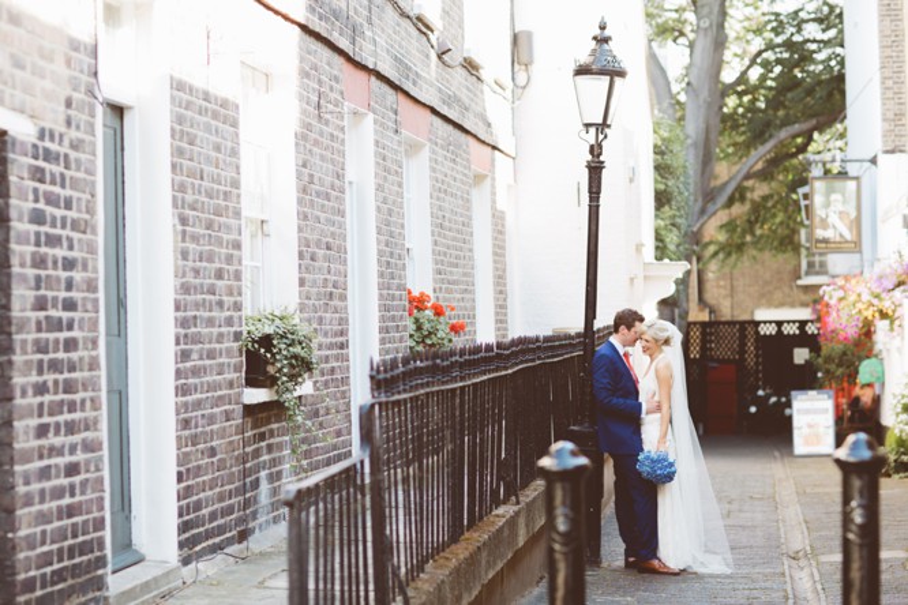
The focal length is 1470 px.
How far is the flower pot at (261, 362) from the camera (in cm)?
834.4
